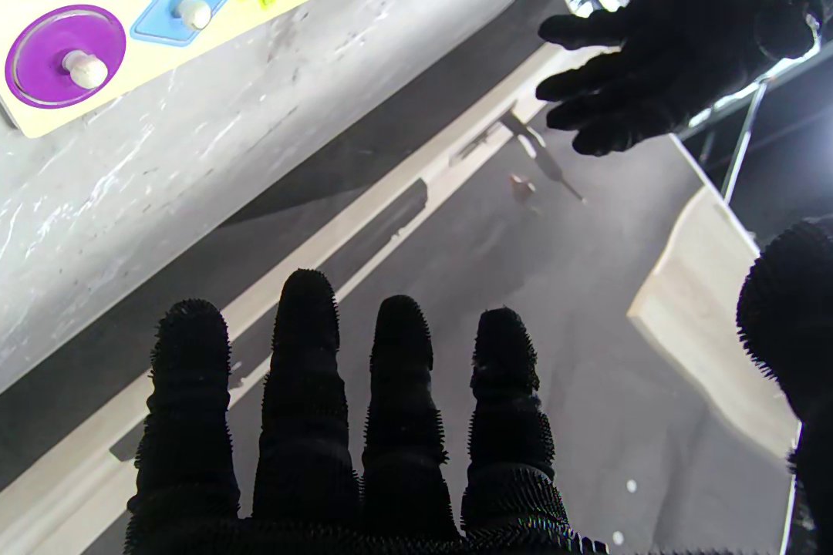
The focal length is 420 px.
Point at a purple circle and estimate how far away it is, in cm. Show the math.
Position in the image: (65, 56)
Opposite edges: (9, 85), (122, 28)
Apparent size = sqrt((122 - 9)^2 + (85 - 28)^2) = 127 px
Real size ≈ 4.8 cm
Distance from the camera = focal length * real size / apparent size = 420 * 4.8 / 127 = 15.9 cm
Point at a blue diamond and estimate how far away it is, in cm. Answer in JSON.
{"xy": [171, 22], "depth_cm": 19.2}
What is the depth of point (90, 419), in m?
0.41
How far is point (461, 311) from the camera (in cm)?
67.0
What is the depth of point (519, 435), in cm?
10.3
